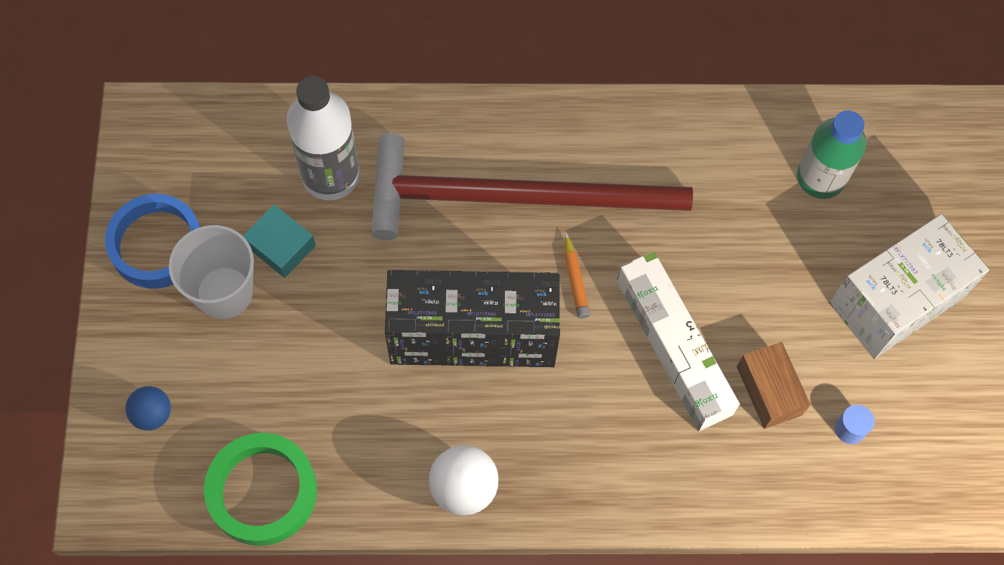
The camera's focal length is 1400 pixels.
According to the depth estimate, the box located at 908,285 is 135cm from the camera.
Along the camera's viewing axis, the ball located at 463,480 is 129cm out.
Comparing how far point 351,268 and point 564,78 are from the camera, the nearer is point 351,268.
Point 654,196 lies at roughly 144cm from the camera.
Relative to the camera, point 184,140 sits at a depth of 148cm.
